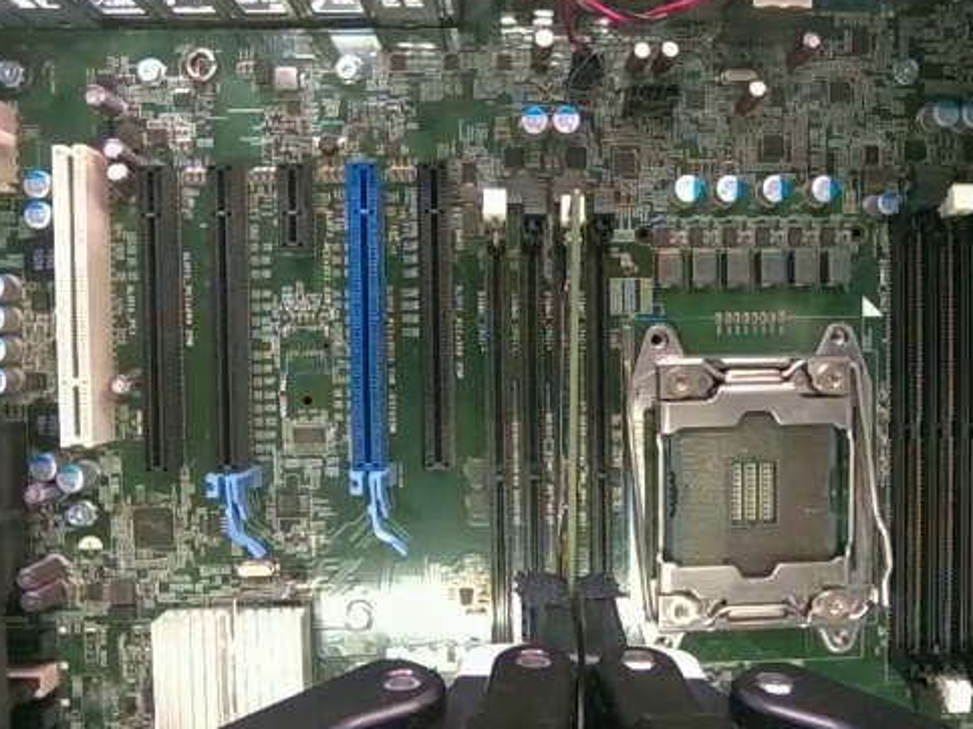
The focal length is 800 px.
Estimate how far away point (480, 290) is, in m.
0.241
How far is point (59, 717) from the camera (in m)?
0.238
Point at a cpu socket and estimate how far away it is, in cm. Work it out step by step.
Position in the image: (760, 532)
Opposite edges: (759, 357), (759, 627)
Apparent size = 627 − 357 = 270 px
Actual size ≈ 8.3 cm
Depth = focal length × actual size ÷ apparent size = 800 × 8.3 ÷ 270 = 24.6 cm
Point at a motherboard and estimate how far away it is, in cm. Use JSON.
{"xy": [438, 317], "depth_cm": 23.3}
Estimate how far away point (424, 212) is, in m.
0.230
